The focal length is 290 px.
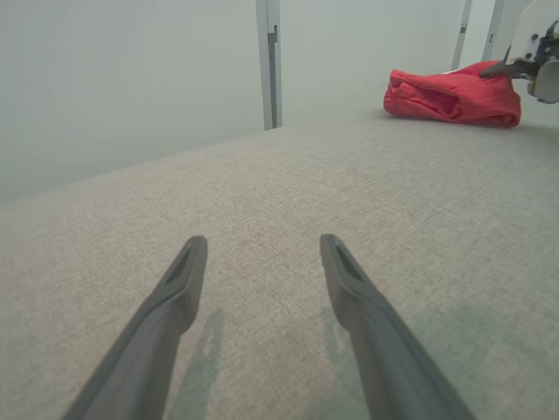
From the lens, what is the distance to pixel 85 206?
205 mm

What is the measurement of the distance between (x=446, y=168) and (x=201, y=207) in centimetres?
19.5

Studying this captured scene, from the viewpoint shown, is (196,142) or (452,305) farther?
(196,142)

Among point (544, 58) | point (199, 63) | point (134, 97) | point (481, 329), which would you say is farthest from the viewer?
point (199, 63)

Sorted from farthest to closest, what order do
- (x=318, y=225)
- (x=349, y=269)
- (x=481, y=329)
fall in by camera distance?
1. (x=318, y=225)
2. (x=481, y=329)
3. (x=349, y=269)

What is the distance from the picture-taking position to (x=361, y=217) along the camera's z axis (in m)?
0.175

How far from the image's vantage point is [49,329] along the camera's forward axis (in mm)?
109

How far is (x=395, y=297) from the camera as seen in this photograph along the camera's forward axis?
4.88 inches

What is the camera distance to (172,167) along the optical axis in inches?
10.90

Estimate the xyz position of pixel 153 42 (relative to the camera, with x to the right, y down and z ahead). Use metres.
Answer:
(-0.237, -0.314, 0.532)

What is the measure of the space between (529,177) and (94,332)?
0.988 feet

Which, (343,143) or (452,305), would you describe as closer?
(452,305)

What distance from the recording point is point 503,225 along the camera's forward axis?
0.552ft

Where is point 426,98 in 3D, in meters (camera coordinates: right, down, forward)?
(0.193, -0.146, 0.386)

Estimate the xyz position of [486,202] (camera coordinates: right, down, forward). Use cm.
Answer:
(13.5, -0.5, 19.0)

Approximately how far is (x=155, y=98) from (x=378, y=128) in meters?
0.447

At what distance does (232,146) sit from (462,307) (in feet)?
0.892

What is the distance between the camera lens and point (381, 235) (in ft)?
0.523

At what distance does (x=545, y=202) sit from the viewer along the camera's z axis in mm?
192

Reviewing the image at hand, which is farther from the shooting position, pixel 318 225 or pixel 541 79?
pixel 541 79

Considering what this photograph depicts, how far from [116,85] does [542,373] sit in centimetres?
64.7

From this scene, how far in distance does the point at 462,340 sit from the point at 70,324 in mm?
157

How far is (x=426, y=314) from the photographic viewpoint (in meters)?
0.117
